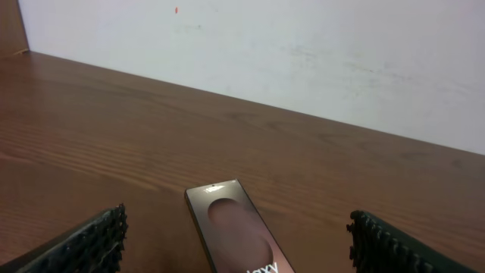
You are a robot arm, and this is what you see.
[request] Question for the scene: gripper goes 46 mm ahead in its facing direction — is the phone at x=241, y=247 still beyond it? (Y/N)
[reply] Y
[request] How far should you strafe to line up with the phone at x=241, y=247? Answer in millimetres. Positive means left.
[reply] 3
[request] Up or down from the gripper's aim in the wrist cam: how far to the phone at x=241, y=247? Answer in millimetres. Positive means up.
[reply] -150
